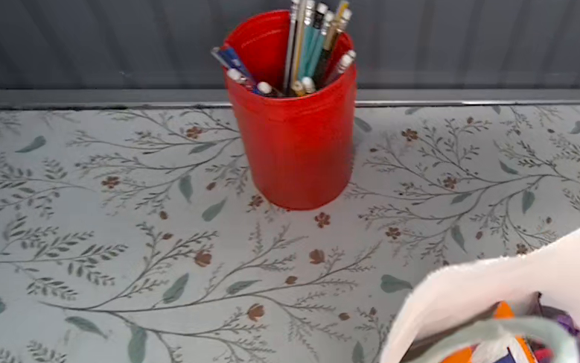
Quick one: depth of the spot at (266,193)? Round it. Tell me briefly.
Roughly 54 cm from the viewpoint.

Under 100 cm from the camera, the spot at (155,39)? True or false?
True.

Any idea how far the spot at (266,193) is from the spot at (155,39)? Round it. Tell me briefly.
The distance is about 21 cm.

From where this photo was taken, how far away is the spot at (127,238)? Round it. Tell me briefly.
Maybe 54 cm.

